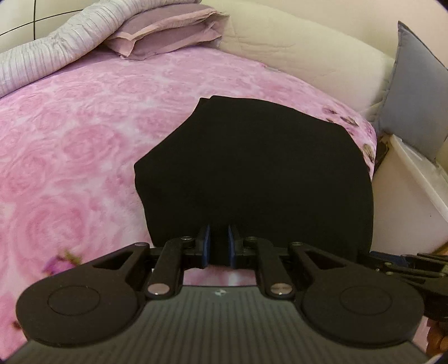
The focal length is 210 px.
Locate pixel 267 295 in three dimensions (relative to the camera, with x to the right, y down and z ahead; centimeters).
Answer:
(1.6, 3.8, 6.0)

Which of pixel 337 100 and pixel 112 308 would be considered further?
pixel 337 100

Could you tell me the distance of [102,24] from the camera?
438 millimetres

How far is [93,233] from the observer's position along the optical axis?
0.163 metres

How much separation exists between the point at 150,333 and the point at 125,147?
0.844 feet

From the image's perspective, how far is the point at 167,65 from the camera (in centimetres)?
53.5

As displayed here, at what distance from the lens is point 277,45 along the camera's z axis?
0.640m

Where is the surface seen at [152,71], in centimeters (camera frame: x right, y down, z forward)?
(-17.8, -29.0, 48.1)

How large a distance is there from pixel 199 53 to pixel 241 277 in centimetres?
76.4

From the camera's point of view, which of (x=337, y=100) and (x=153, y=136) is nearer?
(x=153, y=136)

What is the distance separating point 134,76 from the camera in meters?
0.449

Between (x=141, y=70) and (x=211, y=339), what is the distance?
1.949 ft

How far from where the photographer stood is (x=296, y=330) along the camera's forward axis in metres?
0.044

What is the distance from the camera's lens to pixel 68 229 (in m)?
0.158

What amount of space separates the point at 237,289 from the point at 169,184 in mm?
134

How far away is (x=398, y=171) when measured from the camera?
462mm

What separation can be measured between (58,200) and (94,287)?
0.589 ft

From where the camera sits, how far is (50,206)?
0.169m

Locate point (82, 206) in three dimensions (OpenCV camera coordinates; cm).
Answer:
(-14.1, 2.6, 18.0)

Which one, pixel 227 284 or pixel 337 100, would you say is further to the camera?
pixel 337 100

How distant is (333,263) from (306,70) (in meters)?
0.734

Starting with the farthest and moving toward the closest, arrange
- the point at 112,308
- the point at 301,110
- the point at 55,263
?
the point at 301,110 > the point at 55,263 > the point at 112,308

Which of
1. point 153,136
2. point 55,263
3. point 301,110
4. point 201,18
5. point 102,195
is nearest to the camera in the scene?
point 55,263
